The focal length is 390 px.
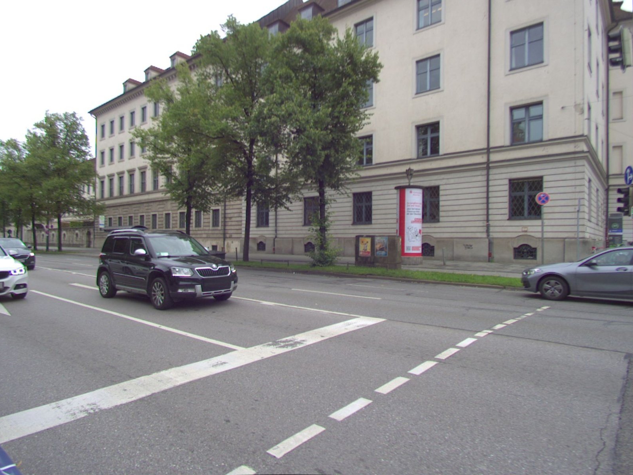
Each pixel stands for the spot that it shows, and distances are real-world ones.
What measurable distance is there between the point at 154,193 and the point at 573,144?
41.4 m

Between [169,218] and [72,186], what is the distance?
34.5 ft

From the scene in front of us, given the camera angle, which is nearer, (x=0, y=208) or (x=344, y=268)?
(x=344, y=268)

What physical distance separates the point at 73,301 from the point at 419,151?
2308cm

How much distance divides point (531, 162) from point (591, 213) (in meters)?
4.90

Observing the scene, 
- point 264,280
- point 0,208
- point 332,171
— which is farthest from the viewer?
point 0,208

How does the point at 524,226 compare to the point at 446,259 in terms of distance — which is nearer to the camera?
the point at 524,226

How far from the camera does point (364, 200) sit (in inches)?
1142

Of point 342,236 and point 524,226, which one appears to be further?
point 342,236

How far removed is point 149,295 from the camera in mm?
7975

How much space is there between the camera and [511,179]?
2291 cm

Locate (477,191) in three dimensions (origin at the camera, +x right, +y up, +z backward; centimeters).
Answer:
(942, 264, -2395)

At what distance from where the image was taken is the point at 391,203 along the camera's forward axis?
27353 millimetres

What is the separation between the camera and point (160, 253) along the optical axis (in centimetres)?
995

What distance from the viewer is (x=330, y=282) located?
15.3 m

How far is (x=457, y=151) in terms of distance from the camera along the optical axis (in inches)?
974

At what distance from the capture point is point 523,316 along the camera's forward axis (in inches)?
317

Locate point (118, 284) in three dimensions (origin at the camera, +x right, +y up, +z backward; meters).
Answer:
(-4.70, -1.10, -9.05)

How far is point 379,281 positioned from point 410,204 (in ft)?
21.2

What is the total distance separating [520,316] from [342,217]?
2195cm

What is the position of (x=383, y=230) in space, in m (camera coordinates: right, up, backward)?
(4.60, 0.48, -27.71)

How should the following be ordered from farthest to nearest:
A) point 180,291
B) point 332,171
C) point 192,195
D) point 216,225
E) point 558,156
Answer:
point 216,225 → point 192,195 → point 558,156 → point 332,171 → point 180,291

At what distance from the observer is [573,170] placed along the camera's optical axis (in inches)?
833
